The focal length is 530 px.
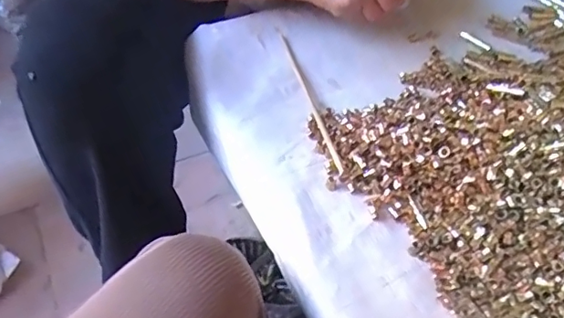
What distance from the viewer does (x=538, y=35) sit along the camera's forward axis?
63.4 cm

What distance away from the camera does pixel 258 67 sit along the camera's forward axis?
1.884ft

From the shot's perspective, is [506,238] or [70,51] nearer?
[506,238]

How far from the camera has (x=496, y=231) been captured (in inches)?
16.74

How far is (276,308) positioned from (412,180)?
0.378 meters

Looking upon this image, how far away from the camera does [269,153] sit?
492 millimetres

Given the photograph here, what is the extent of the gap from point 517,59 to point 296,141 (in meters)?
0.280

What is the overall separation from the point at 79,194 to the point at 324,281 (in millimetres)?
343

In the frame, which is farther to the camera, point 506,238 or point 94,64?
point 94,64

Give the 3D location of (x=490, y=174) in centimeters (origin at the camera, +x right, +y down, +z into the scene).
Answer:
(17.6, 1.3, 44.8)

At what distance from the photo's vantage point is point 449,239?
1.419 feet

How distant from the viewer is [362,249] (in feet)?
1.425

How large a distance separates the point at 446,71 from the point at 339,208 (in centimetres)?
22.9

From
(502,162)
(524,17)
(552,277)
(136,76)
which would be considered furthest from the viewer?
(524,17)

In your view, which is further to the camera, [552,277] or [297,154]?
[297,154]

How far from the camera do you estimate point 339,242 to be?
0.437 m

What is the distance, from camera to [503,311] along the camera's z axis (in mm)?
394

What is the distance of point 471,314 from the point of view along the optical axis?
0.398 metres

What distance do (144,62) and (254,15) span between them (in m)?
0.145

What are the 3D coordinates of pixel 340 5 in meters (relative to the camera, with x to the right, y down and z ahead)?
(0.065, -0.170, 0.586)

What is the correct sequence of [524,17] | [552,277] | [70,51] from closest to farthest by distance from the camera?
[552,277]
[70,51]
[524,17]

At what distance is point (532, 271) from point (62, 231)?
75.4 cm

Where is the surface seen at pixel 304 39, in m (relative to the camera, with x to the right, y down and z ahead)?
(0.026, -0.137, 0.609)
